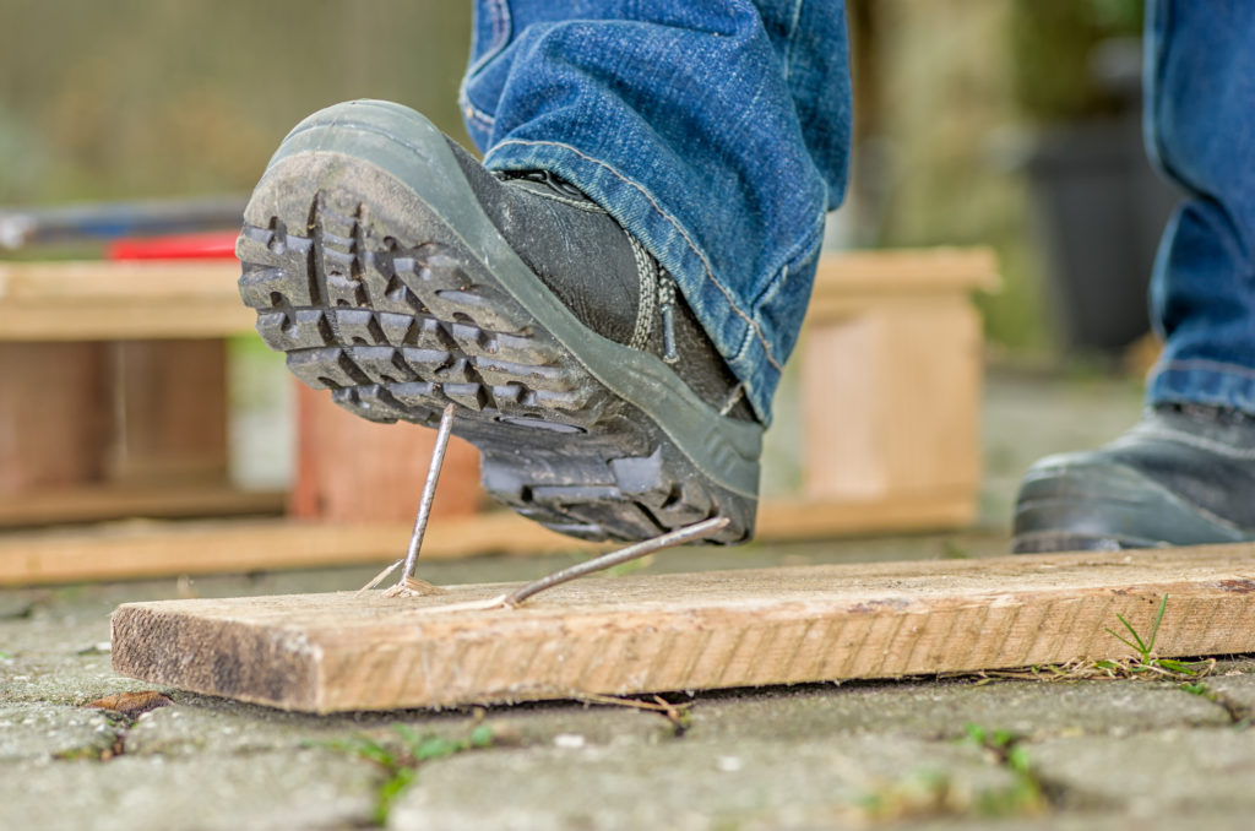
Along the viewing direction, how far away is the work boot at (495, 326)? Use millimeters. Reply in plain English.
Roughly 884 millimeters from the viewpoint.
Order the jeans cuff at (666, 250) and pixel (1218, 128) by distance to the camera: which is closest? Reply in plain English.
Looks like the jeans cuff at (666, 250).
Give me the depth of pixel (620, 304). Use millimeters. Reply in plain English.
Looks like 941 millimeters.
